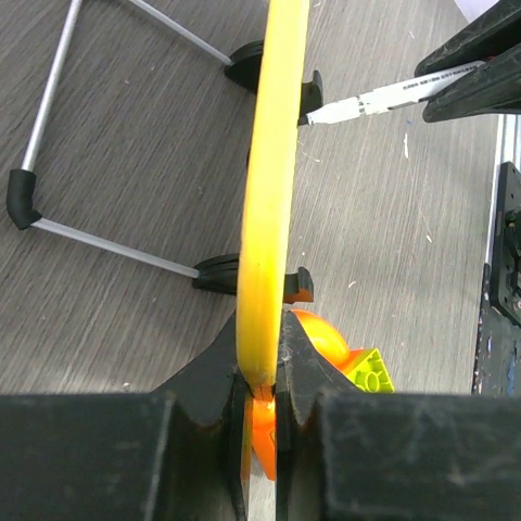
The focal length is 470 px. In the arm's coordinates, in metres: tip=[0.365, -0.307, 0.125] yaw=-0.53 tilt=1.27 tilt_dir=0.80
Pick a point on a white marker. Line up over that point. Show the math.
White marker: at (402, 94)
Where the gripper would land: (131, 353)
Offset right in the image ≈ 0.052 m
Offset up in the image ≈ 0.094 m
Image right, in the arm's axes = (cos(yaw), sin(yaw)) = (cos(-0.53), sin(-0.53)) = (0.863, -0.506)
Image up, in the arm's axes = (-sin(yaw), cos(yaw)) = (0.506, 0.863)
Move = offset right · image right + offset up · image up = 0.052 · (0.863, -0.506) + 0.094 · (0.506, 0.863) = (0.092, 0.055) m
Target = tip + move = (0.365, -0.307) + (0.092, 0.055) = (0.457, -0.252) m
Length of the move = √(0.092² + 0.055²) = 0.107 m
Already lined up (within 0.02 m)? 0.107 ≥ 0.02, so no
